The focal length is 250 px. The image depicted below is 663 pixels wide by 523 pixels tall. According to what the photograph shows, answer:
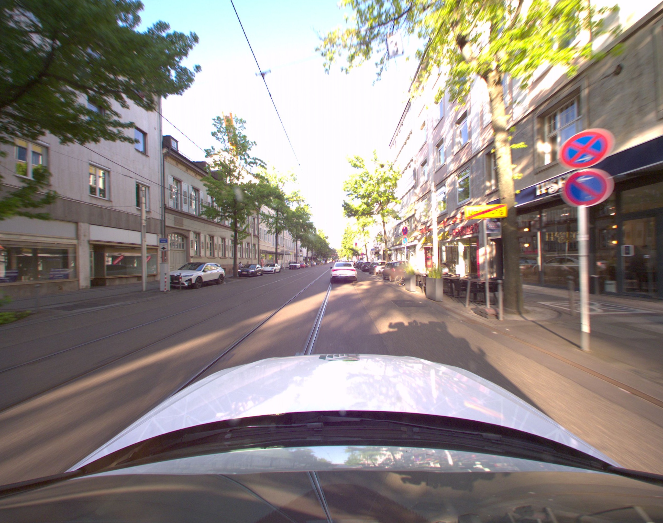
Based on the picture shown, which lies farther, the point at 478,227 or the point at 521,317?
the point at 478,227

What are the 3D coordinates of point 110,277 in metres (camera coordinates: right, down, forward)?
(-15.05, 1.15, 16.55)

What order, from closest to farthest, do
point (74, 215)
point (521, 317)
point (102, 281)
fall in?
point (521, 317), point (74, 215), point (102, 281)

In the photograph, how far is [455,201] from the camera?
17.9 metres

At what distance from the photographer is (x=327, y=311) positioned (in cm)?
739

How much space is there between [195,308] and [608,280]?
1395 cm

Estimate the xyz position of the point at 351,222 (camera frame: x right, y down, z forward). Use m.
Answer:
(2.54, -6.00, 39.85)

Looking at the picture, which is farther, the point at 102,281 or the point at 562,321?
the point at 102,281

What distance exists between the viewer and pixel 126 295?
479 inches

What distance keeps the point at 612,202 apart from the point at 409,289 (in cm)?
819

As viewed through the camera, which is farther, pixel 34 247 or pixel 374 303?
pixel 34 247

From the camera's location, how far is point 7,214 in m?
7.44

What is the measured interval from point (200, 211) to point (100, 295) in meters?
16.1

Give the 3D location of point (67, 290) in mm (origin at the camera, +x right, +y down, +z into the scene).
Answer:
(-13769, 1555, 12717)

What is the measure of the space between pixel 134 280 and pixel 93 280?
227 cm

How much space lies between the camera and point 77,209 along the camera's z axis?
13777 mm

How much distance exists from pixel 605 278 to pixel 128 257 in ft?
92.4

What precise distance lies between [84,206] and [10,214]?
8.36m

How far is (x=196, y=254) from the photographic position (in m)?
25.5

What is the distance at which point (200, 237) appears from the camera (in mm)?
25965

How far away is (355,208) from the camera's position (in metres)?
23.4

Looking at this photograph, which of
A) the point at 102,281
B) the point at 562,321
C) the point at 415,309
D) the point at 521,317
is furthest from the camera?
the point at 102,281

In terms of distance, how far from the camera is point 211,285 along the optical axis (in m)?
16.6
